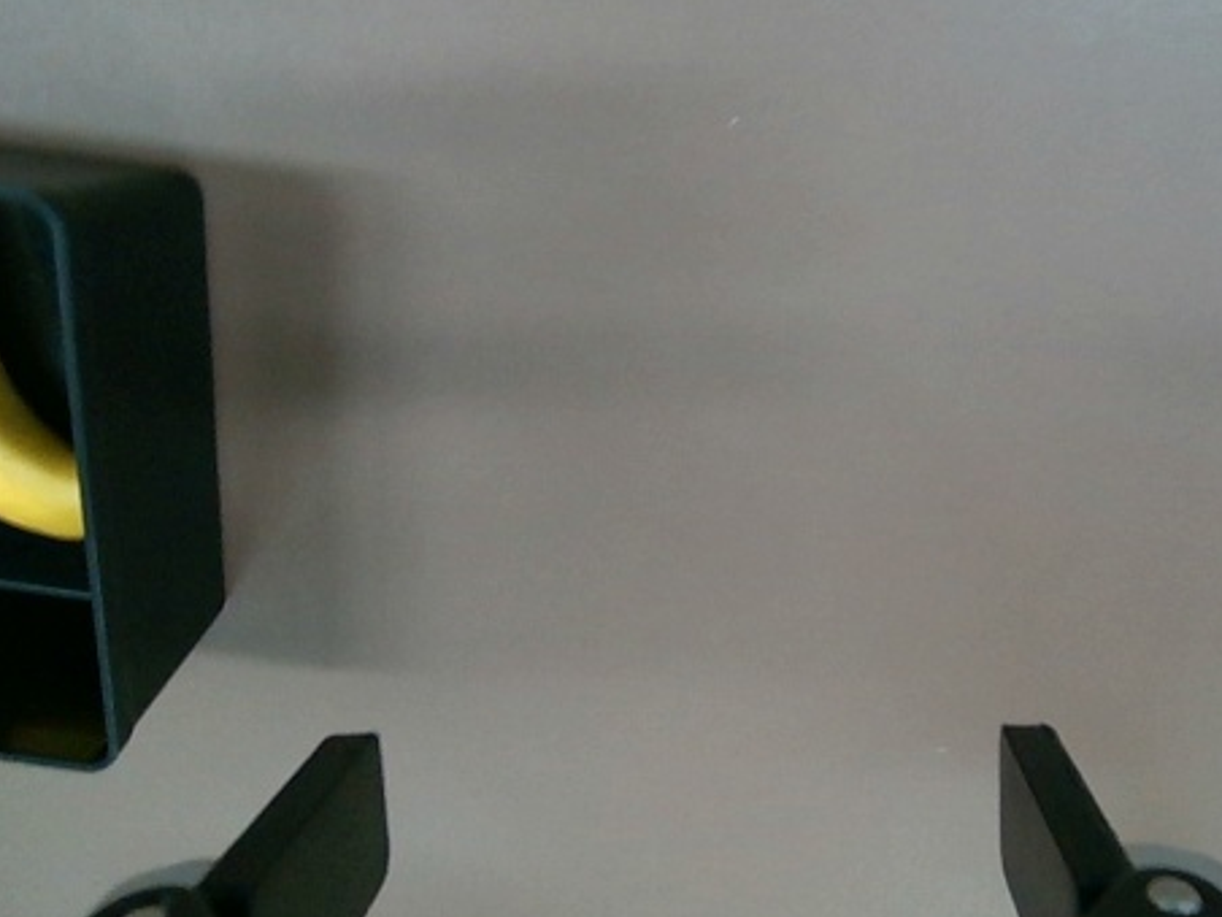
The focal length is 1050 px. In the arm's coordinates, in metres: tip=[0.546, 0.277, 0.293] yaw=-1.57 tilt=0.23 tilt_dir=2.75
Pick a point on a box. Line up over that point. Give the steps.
Box: pixel (150, 426)
Spot straight below the gripper: (791, 285)
Error right in the picture ≈ -0.255 m
Error up in the picture ≈ -0.046 m
Picture right, in the arm's axes = (cos(yaw), sin(yaw)) = (cos(-1.57), sin(-1.57)) = (0.001, -1.000)
Picture up, in the arm's axes = (-sin(yaw), cos(yaw)) = (1.000, 0.001)
Move = error right × picture right + error up × picture up = -0.255 × (0.001, -1.000) + (-0.046) × (1.000, 0.001) = (-0.046, 0.255) m
Target = tip + move = (0.546, 0.277) + (-0.046, 0.255) = (0.500, 0.532) m
Length of the move = √((-0.046)² + 0.255²) = 0.259 m
Lined up already (within 0.02 m)? 0.259 ≥ 0.02, so no
